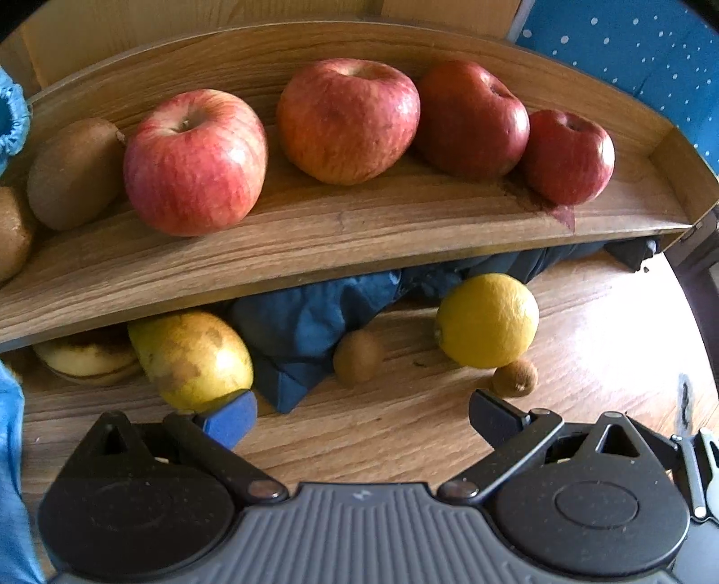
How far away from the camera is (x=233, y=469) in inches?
2.62

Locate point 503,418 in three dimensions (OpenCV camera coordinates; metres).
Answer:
(0.049, 0.037, 0.104)

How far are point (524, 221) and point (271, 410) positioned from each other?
6.99 inches

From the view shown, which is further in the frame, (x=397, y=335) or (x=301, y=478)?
(x=397, y=335)

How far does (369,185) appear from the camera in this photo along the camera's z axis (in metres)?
0.16

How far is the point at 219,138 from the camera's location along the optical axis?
0.10 metres

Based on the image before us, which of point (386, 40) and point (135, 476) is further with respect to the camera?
point (386, 40)

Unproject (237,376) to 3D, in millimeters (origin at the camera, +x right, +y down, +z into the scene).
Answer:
(-57, 30, 144)

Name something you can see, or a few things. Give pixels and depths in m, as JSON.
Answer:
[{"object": "yellow-green pear", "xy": [191, 357], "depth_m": 0.130}, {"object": "pale cut fruit", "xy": [85, 357], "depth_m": 0.137}, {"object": "wooden table", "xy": [404, 426], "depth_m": 0.179}, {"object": "small kiwi", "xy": [359, 357], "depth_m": 0.171}, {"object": "lemon", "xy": [487, 321], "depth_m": 0.164}, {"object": "rumpled blue cloth", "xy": [305, 323], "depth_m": 0.158}]

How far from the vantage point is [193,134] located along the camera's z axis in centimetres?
9.4

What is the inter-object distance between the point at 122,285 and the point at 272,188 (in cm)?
8.6

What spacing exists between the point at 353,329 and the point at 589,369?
18.7 cm

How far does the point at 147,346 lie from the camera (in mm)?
132

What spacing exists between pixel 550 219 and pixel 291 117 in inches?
6.22

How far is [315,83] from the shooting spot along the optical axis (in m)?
0.11

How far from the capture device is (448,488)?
0.200 feet

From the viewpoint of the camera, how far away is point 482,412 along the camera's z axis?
12.0 centimetres

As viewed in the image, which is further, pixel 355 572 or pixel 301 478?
pixel 301 478
